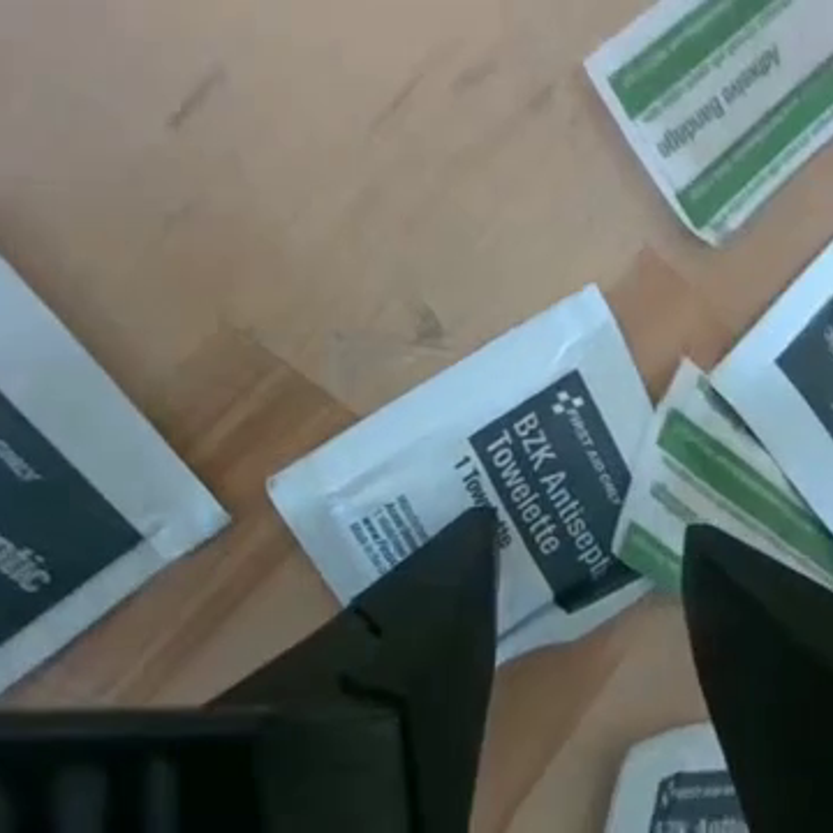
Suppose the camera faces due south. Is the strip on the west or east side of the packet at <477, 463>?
west
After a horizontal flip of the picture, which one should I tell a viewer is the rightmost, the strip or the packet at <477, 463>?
the packet
